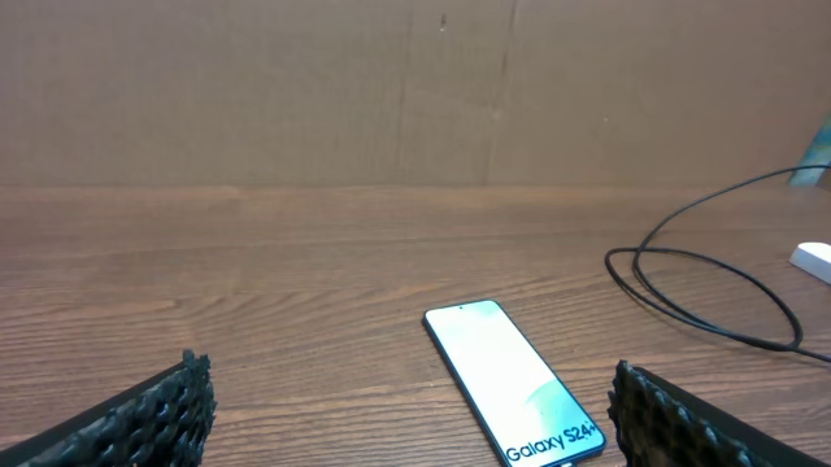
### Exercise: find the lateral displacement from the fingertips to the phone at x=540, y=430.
It comes to 8.4 cm to the right.

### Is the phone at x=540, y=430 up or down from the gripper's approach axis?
It's down in the gripper's frame.

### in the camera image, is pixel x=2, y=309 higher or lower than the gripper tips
In the camera image, pixel x=2, y=309 appears higher than the gripper tips.

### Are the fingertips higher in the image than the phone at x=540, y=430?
Yep.

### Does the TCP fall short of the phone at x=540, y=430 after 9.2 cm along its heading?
Yep

